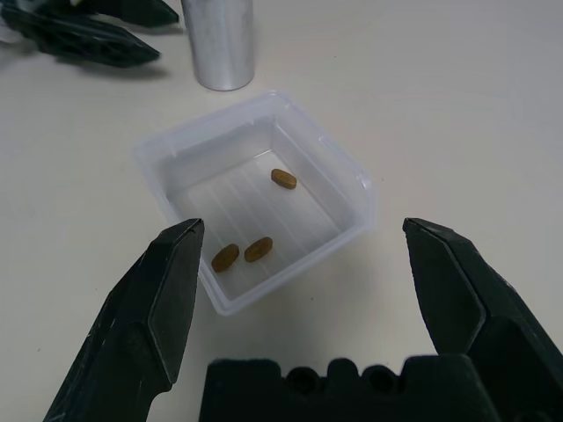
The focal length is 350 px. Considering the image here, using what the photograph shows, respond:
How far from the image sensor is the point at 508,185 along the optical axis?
0.207 m

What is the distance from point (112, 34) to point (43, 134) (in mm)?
84

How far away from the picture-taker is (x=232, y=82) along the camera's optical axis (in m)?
0.261

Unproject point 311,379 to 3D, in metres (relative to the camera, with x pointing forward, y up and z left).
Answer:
(0.063, -0.030, -0.006)

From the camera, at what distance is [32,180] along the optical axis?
0.212 meters

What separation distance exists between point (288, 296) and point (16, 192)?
17.4 centimetres

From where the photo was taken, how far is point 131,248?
0.607 feet

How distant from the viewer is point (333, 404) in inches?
2.22

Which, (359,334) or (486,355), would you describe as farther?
(359,334)

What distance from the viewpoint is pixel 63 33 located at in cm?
25.1

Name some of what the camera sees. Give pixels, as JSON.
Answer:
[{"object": "clear plastic box", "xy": [343, 168]}]

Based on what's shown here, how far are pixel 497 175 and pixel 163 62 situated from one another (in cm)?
26.2

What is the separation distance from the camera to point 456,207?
0.199 meters

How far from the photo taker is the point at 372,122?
242 mm

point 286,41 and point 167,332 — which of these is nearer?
point 167,332

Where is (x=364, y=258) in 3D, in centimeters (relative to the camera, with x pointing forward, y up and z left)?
(18.1, -2.5, -4.5)

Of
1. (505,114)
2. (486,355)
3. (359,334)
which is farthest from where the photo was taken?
(505,114)

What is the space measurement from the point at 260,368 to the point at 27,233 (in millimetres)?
184
